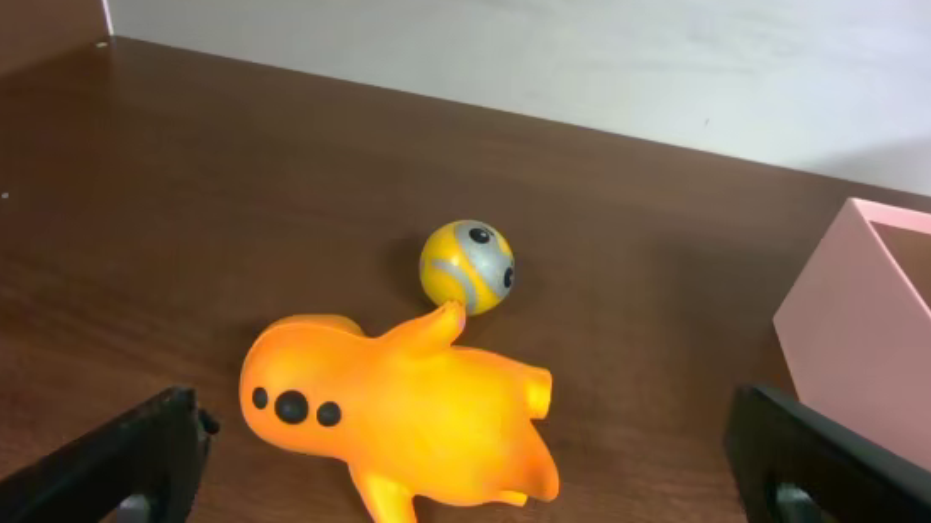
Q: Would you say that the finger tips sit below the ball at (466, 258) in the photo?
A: yes
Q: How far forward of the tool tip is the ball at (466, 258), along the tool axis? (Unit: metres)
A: 0.195
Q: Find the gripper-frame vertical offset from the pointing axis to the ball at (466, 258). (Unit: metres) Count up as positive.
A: -0.082
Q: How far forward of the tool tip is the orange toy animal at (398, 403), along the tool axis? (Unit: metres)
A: 0.090
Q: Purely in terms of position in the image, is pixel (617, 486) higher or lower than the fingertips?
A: lower
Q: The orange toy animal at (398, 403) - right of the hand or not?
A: no
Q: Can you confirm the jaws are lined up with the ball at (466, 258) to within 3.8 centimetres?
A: no
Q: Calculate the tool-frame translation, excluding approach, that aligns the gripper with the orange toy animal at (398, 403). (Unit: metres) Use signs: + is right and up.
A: (-0.028, -0.087)
